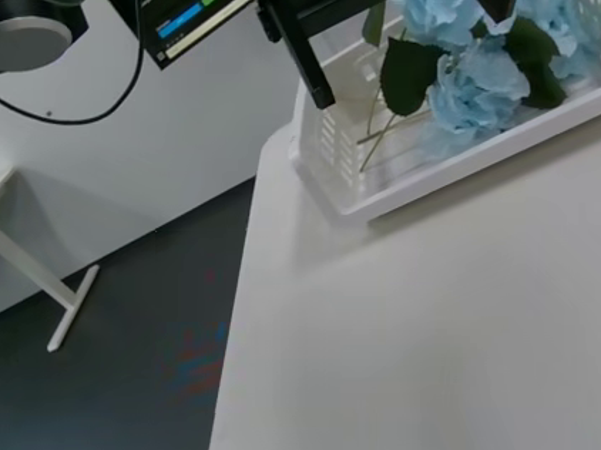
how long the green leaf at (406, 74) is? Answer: 0.075 m
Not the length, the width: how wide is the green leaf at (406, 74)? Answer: 0.053 m
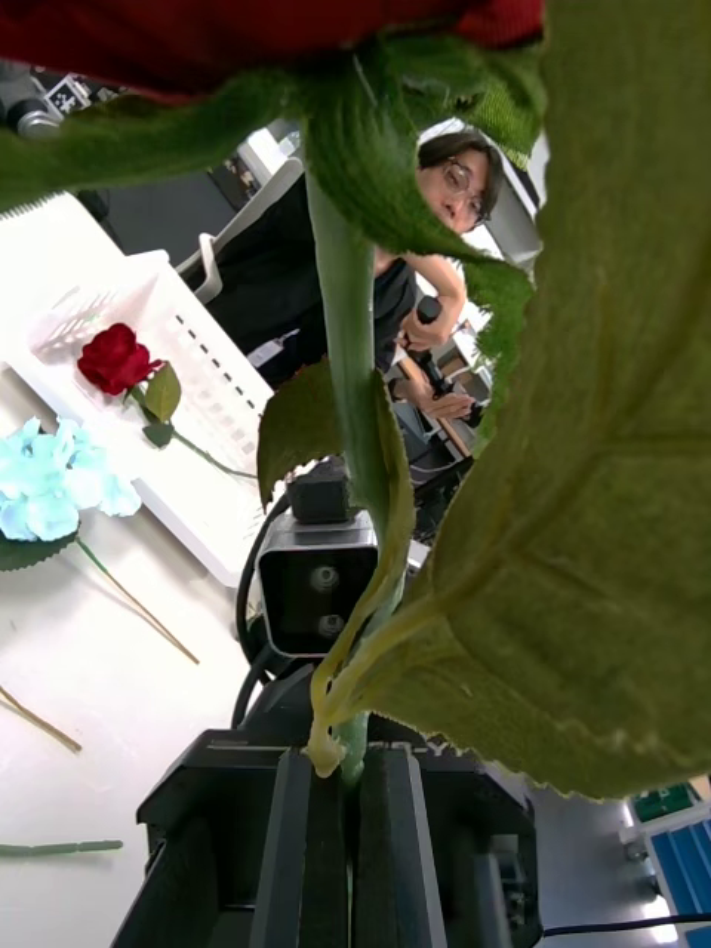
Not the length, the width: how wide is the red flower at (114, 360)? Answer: 0.067 m
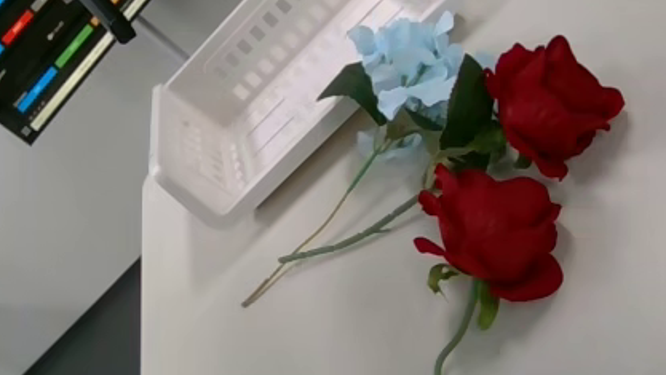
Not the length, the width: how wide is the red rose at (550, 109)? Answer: 0.077 m
